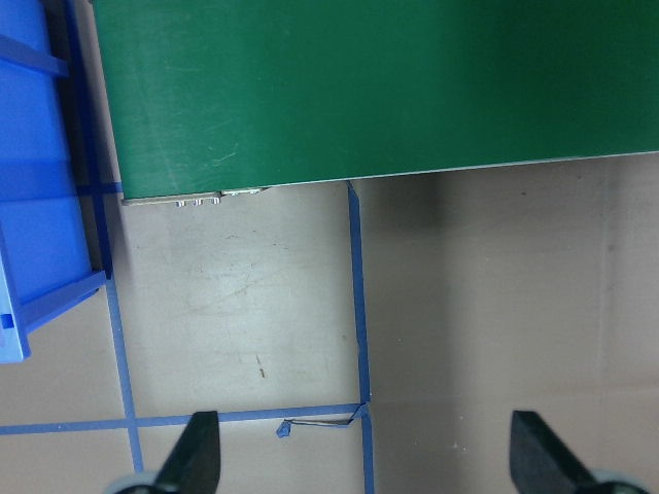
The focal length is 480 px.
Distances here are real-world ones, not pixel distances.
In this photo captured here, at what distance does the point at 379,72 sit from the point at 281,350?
27.4 centimetres

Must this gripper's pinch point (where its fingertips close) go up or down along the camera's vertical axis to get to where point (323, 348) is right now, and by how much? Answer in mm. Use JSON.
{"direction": "down", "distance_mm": 43}

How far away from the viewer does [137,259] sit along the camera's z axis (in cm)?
45.3

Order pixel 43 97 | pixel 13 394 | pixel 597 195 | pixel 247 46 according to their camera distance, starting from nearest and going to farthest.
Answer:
pixel 247 46 → pixel 43 97 → pixel 597 195 → pixel 13 394

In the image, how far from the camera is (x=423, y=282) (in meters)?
0.461

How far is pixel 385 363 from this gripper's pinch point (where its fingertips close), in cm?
32.2

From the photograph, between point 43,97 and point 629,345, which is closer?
point 43,97

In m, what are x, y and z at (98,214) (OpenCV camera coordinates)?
(-0.220, -0.030, 0.445)

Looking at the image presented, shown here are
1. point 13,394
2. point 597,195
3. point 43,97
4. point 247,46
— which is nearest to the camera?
point 247,46

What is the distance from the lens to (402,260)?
1.498 ft

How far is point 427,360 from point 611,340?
184 mm

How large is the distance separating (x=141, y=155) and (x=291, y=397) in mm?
271

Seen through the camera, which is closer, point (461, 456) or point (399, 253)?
point (399, 253)

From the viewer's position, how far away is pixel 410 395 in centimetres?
48.1

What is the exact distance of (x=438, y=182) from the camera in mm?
443

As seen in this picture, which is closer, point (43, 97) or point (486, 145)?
point (486, 145)

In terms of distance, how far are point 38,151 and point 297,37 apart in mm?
227

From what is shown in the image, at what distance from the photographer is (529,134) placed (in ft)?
1.207

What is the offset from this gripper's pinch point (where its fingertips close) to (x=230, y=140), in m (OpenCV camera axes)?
(-0.092, -0.140, 0.206)

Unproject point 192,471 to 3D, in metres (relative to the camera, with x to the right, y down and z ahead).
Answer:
(-0.035, 0.056, 0.117)

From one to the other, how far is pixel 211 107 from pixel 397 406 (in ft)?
1.095

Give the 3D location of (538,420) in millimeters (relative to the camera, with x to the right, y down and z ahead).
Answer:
(58, 50, 136)

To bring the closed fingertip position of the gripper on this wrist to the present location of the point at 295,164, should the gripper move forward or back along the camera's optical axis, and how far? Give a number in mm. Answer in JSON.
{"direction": "forward", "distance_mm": 209}

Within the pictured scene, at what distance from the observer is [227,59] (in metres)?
0.356

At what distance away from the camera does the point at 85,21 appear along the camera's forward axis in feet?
1.357

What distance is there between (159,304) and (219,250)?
0.081 meters

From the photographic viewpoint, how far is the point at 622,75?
362 mm
